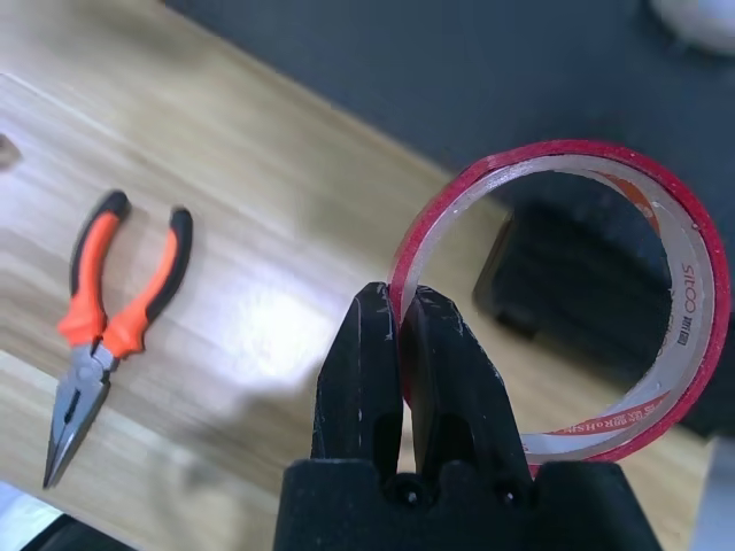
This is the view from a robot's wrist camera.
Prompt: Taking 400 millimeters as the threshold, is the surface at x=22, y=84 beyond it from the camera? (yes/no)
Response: No.

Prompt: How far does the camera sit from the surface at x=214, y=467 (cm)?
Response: 25.3 centimeters.

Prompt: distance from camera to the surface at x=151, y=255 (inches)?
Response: 11.0 inches.

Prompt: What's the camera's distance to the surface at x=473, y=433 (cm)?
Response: 7.8 centimeters.

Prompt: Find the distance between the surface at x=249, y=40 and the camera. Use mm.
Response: 301 millimeters.

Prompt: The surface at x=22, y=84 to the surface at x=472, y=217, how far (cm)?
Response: 31.4 centimeters.

